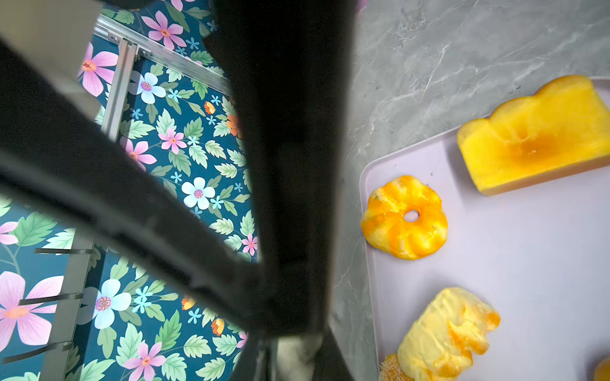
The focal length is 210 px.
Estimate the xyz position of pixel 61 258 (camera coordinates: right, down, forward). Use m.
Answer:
(-0.456, 0.121, 0.417)

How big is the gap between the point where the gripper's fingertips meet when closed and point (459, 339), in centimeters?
21.1

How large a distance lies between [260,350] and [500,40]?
1.269 ft

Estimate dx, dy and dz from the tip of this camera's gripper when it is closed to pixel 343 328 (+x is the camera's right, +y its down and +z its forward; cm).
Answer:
(8.9, 16.9, 27.3)

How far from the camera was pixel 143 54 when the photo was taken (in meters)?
0.582

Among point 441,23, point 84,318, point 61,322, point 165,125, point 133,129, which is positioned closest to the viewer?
point 441,23

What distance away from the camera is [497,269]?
0.227 m

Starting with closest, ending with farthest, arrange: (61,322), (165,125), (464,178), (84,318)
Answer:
(464,178)
(61,322)
(84,318)
(165,125)

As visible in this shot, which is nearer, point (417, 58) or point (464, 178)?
point (464, 178)

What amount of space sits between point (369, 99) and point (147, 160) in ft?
1.787

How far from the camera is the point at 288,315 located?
61 mm

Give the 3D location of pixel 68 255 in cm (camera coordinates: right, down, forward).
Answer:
(-44.9, 11.7, 42.4)

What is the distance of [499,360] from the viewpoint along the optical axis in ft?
0.708

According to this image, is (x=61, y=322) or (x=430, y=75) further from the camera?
(x=61, y=322)

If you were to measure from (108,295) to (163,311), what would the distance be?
11.7 centimetres

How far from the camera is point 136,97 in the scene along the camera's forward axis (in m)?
0.562

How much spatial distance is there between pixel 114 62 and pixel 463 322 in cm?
82.6

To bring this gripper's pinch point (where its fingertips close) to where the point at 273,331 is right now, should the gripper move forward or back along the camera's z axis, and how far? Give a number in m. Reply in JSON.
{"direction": "back", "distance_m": 0.031}

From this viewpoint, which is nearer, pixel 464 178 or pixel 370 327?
pixel 464 178

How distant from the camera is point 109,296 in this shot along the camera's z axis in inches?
17.81

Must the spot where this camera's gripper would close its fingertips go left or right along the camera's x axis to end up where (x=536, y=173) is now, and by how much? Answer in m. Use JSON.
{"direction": "right", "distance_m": 0.212}

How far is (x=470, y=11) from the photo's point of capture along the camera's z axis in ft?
0.934

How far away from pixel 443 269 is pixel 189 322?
0.559m

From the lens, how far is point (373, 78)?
0.396m

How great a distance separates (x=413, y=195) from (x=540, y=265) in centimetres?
12.7

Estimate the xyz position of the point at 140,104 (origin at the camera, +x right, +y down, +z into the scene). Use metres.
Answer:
(-0.403, -0.219, 0.564)

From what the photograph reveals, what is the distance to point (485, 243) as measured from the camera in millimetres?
237
